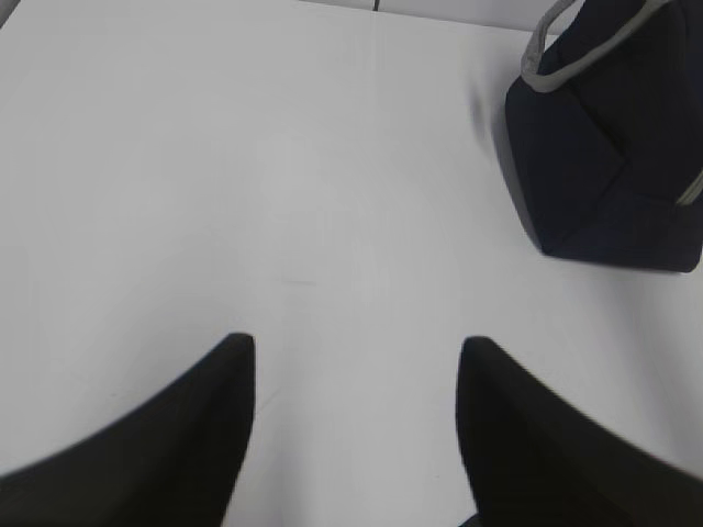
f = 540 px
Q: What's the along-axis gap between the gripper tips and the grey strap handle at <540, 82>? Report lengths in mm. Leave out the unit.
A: 410
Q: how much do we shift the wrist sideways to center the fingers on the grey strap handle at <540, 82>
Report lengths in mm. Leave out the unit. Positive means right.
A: 166
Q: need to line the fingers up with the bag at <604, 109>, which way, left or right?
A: right
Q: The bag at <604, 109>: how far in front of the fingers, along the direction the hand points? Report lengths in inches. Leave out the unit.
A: 13.4
